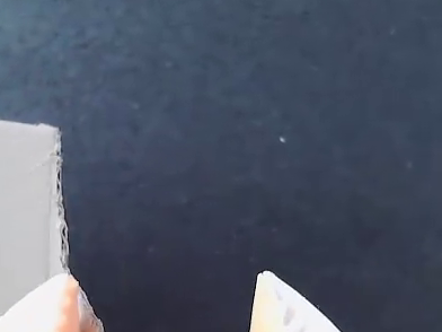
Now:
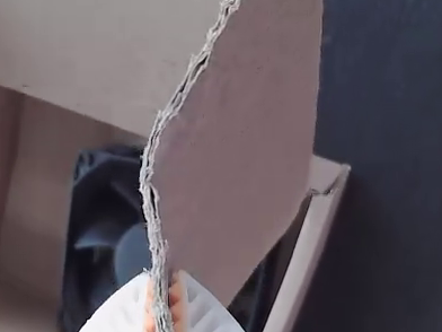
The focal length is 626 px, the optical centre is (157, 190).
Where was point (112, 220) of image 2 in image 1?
out of view
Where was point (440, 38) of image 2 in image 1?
[236, 319]
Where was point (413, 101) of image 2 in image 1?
out of view
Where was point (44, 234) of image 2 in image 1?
out of view
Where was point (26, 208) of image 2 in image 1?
out of view
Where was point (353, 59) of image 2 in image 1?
out of view
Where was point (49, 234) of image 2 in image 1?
out of view
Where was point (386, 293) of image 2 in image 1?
out of view
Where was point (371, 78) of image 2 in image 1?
out of view
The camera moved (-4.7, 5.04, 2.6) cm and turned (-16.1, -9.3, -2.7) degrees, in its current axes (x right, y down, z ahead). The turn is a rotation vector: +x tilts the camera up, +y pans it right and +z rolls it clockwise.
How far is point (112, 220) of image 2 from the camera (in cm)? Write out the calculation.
Match in image 1: out of view, so can't triangulate
Depth ≈ 29.0 cm
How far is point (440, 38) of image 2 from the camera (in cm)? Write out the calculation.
Match in image 1: (236, 319)
Lens distortion: too large to triangulate
Depth ≈ 24.1 cm
